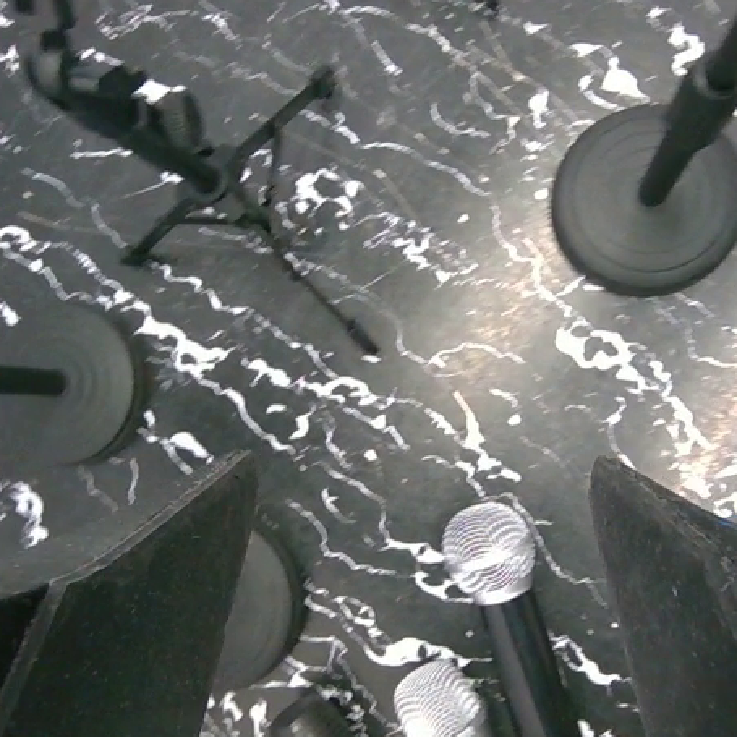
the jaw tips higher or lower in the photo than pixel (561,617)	Higher
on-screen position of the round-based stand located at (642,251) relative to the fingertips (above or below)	Above
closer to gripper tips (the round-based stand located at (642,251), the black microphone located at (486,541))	The black microphone
